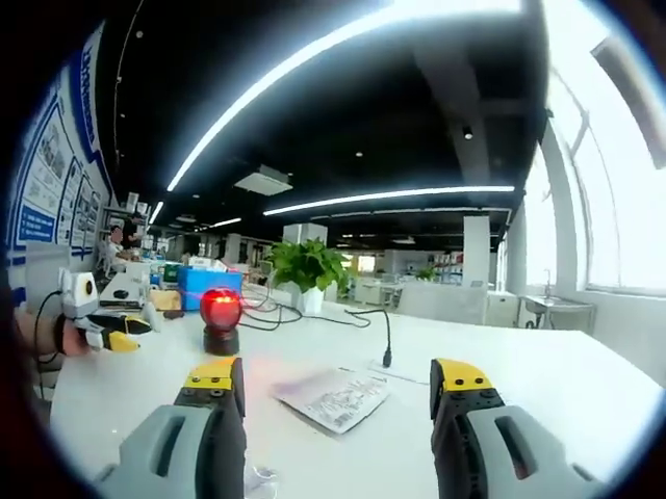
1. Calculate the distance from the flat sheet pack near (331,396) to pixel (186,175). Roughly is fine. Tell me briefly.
Approximately 5.2 metres.
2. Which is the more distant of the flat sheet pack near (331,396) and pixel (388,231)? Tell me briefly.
Pixel (388,231).
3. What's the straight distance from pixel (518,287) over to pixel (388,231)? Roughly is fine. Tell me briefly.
They're about 3.3 metres apart.
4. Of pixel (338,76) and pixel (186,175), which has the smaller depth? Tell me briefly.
Pixel (338,76), by the look of it.
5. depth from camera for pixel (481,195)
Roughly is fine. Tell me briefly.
Estimated at 3.8 metres.
